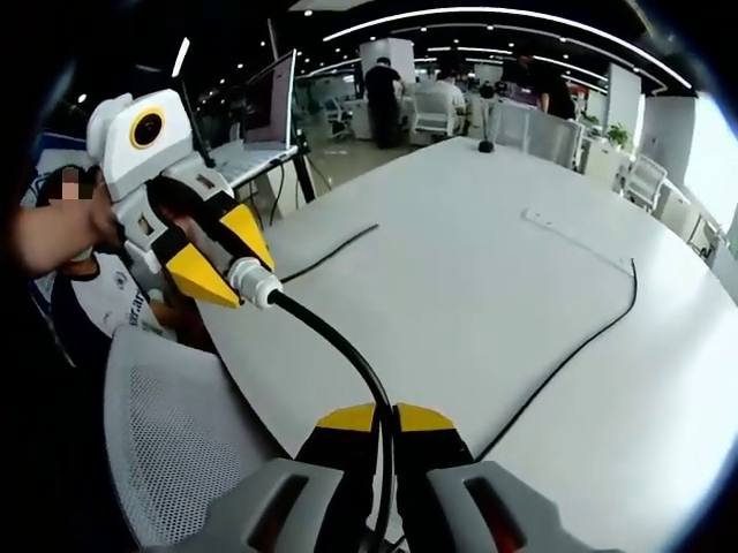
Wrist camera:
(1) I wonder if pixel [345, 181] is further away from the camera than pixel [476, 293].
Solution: Yes.
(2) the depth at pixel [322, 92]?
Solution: The depth is 3862 millimeters.
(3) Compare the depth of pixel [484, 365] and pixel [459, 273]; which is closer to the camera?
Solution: The closer one is pixel [484, 365].
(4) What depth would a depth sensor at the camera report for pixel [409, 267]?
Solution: Roughly 370 millimeters from the viewpoint.
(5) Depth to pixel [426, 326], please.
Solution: I'd say 297 millimeters.
